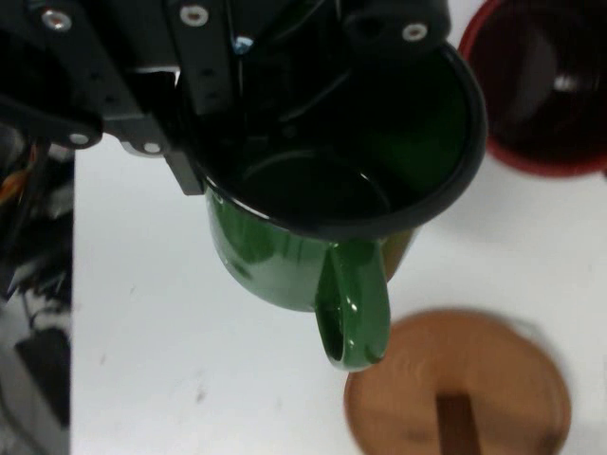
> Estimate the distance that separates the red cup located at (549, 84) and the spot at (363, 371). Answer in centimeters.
22.4 cm
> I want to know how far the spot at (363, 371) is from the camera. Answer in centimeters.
40.6 cm
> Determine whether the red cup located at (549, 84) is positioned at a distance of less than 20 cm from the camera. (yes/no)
No
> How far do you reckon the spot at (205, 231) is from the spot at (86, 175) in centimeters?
9.7 cm
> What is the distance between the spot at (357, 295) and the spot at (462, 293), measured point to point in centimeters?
27.1 cm
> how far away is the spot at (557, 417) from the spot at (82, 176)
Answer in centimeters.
36.9 cm
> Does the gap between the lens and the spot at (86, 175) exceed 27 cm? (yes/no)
Yes
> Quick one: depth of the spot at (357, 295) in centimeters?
14.2 cm
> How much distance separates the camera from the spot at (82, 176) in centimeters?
42.4 cm
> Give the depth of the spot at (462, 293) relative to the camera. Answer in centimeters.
39.4 cm
